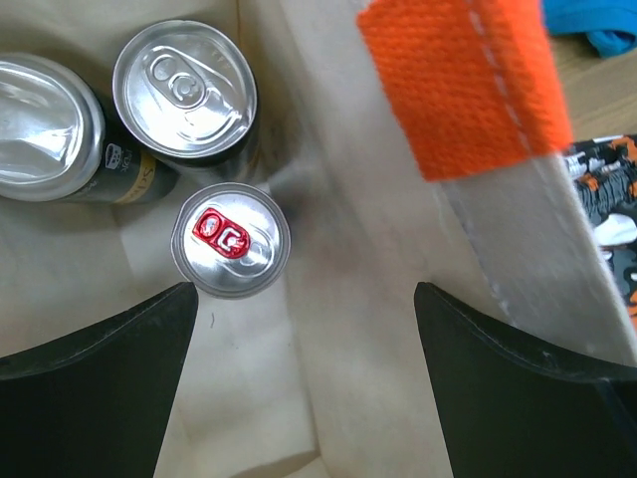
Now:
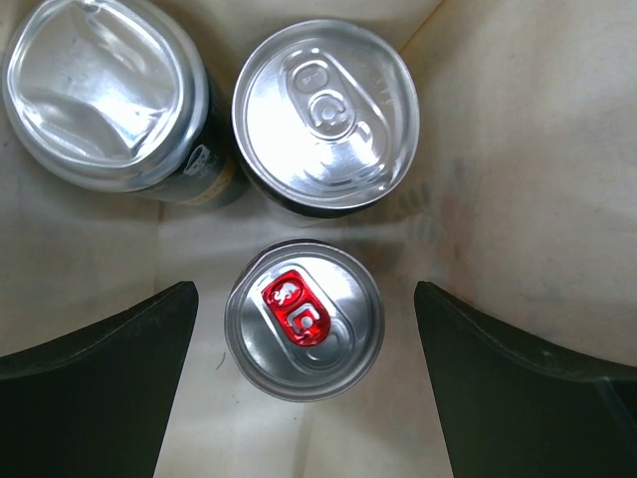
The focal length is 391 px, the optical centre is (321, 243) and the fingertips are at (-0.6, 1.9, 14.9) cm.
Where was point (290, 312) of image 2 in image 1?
[218, 238]
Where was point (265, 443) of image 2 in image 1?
[272, 372]
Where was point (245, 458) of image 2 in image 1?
[260, 389]
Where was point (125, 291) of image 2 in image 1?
[110, 286]
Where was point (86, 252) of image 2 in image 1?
[64, 260]
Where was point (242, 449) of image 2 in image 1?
[255, 383]
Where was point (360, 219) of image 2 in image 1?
[276, 166]
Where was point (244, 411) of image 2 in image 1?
[245, 353]
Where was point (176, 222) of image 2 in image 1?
[133, 223]
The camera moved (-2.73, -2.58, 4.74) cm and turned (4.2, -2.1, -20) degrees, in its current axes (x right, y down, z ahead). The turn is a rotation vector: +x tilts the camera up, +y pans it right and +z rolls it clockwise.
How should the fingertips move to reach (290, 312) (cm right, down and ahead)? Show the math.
Match in image 1: (218, 238)
Lens distortion: small
Corrected for the turn = (218, 238) rotated by (-4.2, 2.1, 20) degrees = (236, 234)
Disparity in y = 234 - 312 = -78 px
Pixels from centre = 234 - 243 = -9 px
Depth = (focal length × move down - pixels from centre × move ahead) / disparity = (391 × (-2.58) - (-9) × 4.74) / (-78) = (-1008.78 - (-42.66)) / (-78) = -966.12 / (-78) = 12.4 cm
Right of the camera = (x - centre x) × depth / focal length = (290 - 321) × 12.4 / 391 = -1.0 cm
Down from the camera = (y - centre y) × depth / focal length = (312 - 243) × 12.4 / 391 = 2.2 cm
From the fingertips = (right, down, depth) - fingertips = (-1.0, 2.2, 12.4) - (-0.6, 1.9, 14.9) = (-0.4, 0.3, -2.5) cm
Between the fingers? maybe
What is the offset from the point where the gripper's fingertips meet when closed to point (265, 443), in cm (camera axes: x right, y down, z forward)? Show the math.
Match in image 1: (272, 372)
Lens distortion: small
Corrected for the turn = (272, 372) rotated by (-4.2, 2.1, 20) degrees = (238, 380)
Disparity in y = 380 - 443 = -63 px
Pixels from centre = 380 - 243 = 137 px
Depth = (focal length × move down - pixels from centre × move ahead) / disparity = (391 × (-2.58) - 137 × 4.74) / (-63) = (-1008.78 - 649.38) / (-63) = -1658.16 / (-63) = 26.3 cm
Right of the camera ≈ -3.8 cm
Down from the camera ≈ 13.6 cm
From the fingertips = (right, down, depth) - fingertips = (-3.8, 13.6, 26.3) - (-0.6, 1.9, 14.9) = (-3.2, 11.7, 11.4) cm
Between the fingers? no
